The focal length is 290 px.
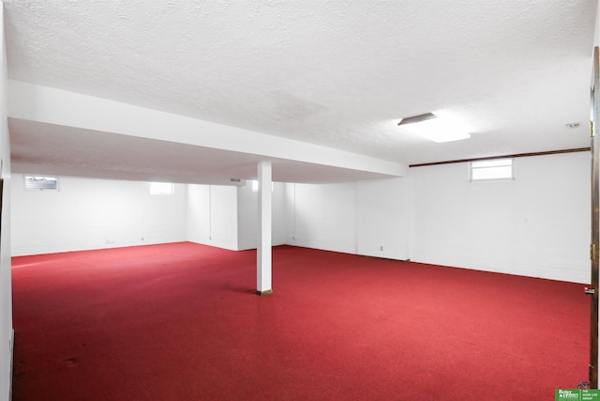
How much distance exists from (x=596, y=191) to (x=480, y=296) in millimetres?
3944

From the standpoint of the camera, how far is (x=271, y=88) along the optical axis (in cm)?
256

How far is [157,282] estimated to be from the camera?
555cm

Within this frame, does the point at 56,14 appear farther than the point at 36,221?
No

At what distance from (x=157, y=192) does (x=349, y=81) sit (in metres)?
10.2

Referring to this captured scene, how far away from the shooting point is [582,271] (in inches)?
209

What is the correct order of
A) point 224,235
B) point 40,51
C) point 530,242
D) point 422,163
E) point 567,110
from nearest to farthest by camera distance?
point 40,51
point 567,110
point 530,242
point 422,163
point 224,235

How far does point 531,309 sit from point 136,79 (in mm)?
5429

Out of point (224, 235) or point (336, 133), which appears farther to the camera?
point (224, 235)

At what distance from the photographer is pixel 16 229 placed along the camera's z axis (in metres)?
8.27

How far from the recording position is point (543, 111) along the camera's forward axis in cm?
322

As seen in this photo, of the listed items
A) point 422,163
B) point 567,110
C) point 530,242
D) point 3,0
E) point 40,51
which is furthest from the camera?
point 422,163

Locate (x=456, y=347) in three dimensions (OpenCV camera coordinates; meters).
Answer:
(1.58, 1.49, 2.99)

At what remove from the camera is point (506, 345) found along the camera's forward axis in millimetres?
3047

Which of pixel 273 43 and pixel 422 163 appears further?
pixel 422 163

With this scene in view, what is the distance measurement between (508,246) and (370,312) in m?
4.00

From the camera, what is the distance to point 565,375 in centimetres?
251

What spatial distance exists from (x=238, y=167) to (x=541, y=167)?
585cm

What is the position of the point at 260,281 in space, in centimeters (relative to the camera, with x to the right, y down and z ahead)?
(-64, 129, 470)

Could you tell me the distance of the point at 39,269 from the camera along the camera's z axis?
6605 mm

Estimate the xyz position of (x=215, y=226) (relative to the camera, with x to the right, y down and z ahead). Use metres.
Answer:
(-2.95, 0.91, 10.26)

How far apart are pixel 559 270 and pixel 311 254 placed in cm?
548

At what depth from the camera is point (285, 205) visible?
11.0 m
